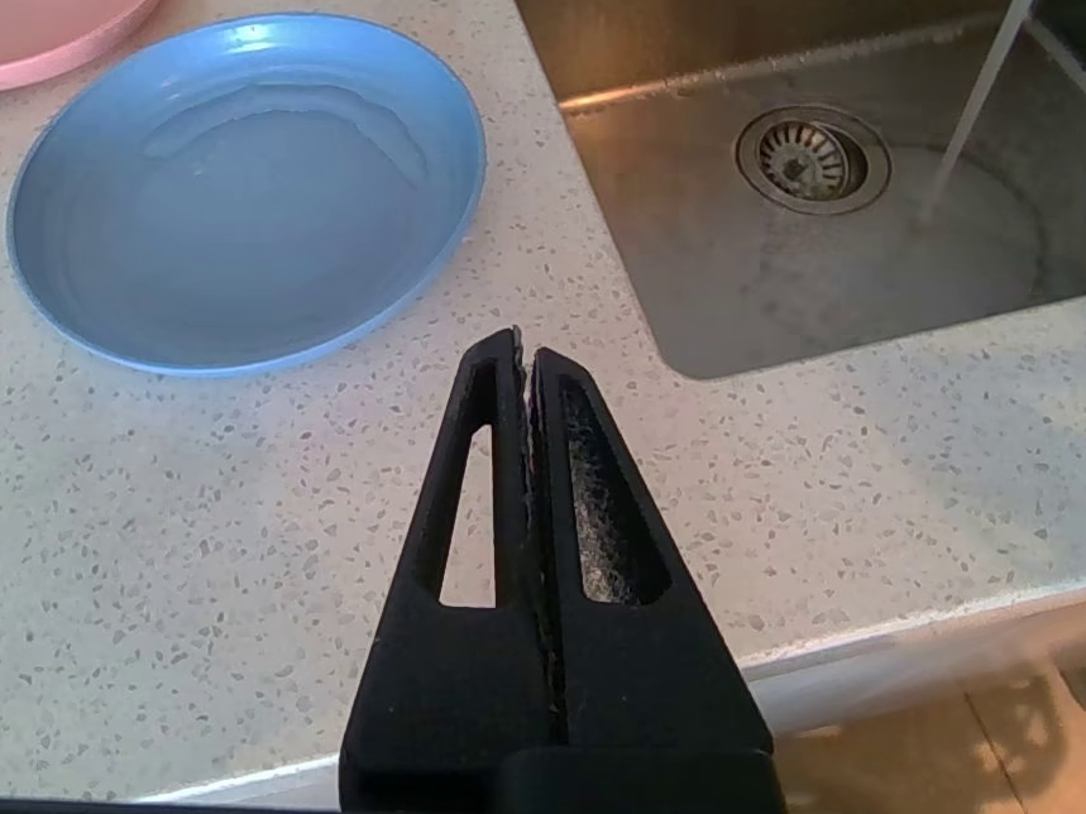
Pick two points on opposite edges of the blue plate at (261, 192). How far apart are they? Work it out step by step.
Real span ≈ 19.9 cm
Edges: (8, 247), (483, 144)
Span in the image = √((483 - 8)² + (247 - 144)²) = 486 px
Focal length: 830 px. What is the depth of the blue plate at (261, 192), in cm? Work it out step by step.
Depth = focal length · real span / span in the image = 830 · 19.9 / 486 = 34.0 cm
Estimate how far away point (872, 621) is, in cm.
26.1
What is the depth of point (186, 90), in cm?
40.0
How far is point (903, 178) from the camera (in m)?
0.655
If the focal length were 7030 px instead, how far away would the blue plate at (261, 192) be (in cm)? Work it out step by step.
Depth = focal length · real span / span in the image = 7030 · 19.9 / 486 = 287.9 cm
